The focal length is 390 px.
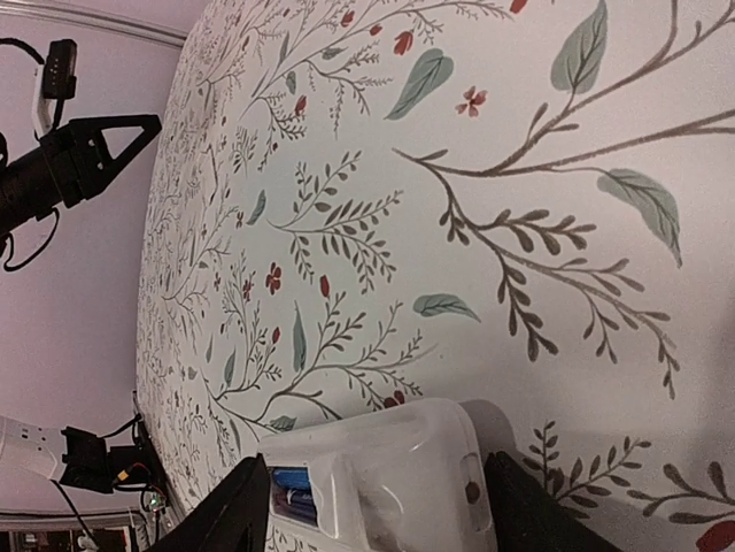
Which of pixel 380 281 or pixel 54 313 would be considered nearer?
pixel 380 281

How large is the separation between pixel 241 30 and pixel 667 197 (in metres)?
0.38

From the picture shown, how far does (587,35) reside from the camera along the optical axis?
0.08m

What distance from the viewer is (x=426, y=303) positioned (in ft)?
0.39

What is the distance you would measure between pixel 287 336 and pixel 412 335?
82 millimetres

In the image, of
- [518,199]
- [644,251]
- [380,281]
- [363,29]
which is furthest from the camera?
[363,29]

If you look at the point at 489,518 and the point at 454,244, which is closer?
the point at 489,518

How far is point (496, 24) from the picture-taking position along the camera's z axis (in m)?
0.10

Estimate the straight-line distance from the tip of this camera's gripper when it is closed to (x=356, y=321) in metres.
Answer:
0.06

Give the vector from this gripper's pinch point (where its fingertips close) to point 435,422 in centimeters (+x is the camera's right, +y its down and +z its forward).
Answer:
(1.5, -1.5, 0.0)

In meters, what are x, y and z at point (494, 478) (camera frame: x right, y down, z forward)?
(0.031, 0.052, 0.086)

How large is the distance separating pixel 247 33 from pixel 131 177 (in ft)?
1.60

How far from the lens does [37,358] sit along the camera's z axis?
21.38 inches

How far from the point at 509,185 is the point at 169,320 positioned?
405 mm

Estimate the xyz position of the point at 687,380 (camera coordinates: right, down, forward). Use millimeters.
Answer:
(67, 22, 61)

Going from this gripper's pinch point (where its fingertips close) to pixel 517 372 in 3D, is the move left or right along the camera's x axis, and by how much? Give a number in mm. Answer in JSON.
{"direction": "right", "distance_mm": 37}

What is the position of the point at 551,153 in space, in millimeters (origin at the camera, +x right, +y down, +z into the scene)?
(47, -31, 91)

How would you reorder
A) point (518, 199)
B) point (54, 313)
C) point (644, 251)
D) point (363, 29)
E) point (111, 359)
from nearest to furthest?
point (644, 251)
point (518, 199)
point (363, 29)
point (54, 313)
point (111, 359)

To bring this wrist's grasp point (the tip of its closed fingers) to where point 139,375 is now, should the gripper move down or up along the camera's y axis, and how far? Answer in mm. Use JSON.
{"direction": "down", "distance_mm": 126}

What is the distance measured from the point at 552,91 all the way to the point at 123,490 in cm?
66.3

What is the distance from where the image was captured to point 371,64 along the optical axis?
15.1 centimetres

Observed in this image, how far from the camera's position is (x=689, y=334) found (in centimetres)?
6.2

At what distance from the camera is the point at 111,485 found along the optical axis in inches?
16.71

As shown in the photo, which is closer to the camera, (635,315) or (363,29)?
(635,315)

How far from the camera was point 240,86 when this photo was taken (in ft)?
0.93

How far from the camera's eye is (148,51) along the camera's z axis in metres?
0.63

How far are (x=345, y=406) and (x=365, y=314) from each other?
38 millimetres
